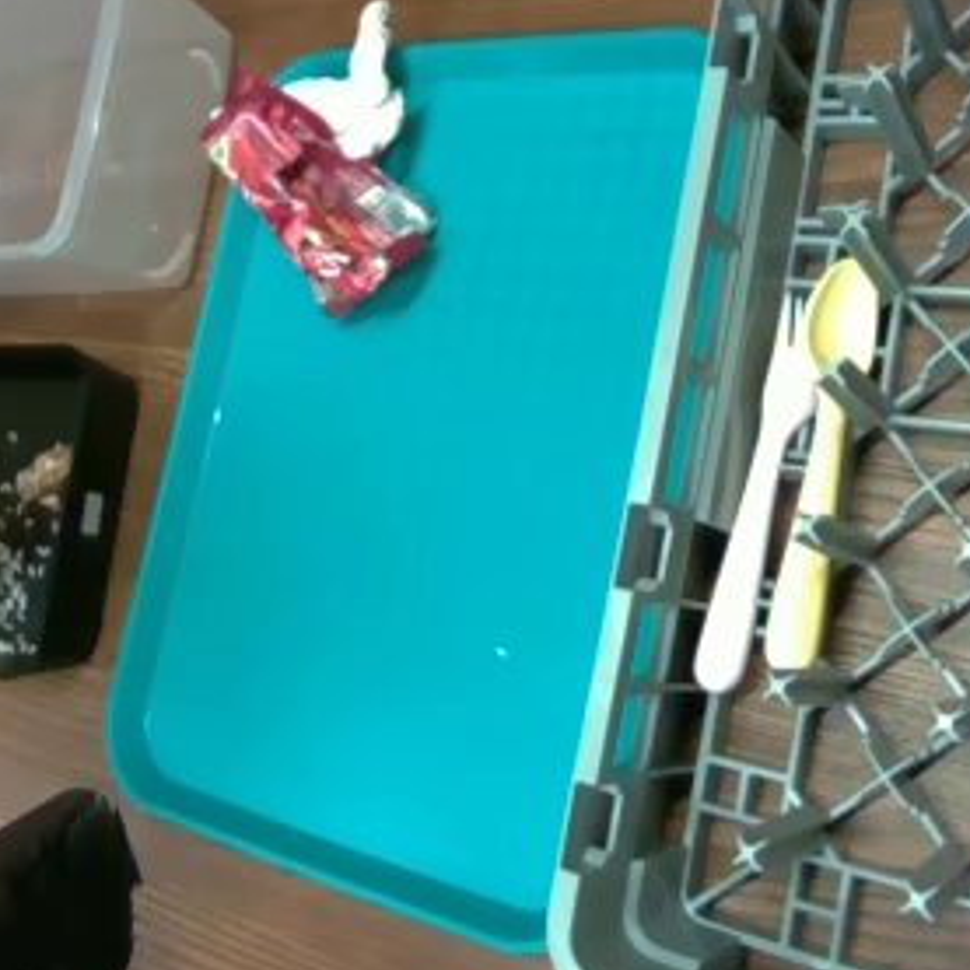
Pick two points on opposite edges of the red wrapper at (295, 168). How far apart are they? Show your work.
Actual size ≈ 12.3 cm
Edge pixels: (229, 91), (386, 274)
Size in the image = √((386 - 229)² + (274 - 91)²) = 241 px
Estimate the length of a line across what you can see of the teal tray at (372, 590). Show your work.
Actual size ≈ 41.5 cm
Edge pixels: (316, 876), (470, 42)
Size in the image = √((470 - 316)² + (876 - 42)²) = 848 px
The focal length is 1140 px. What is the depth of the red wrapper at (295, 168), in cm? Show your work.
Depth = focal length · actual size / size in the image = 1140 · 12.3 / 241 = 58.2 cm
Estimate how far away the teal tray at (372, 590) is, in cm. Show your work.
Depth = focal length · actual size / size in the image = 1140 · 41.5 / 848 = 55.8 cm
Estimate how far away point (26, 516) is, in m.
0.677
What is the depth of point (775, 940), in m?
0.423
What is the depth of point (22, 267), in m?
0.604
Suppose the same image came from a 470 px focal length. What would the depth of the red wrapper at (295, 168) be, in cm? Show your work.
Depth = focal length · actual size / size in the image = 470 · 12.3 / 241 = 24.0 cm
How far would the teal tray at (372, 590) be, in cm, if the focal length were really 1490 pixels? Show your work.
Depth = focal length · actual size / size in the image = 1490 · 41.5 / 848 = 72.9 cm
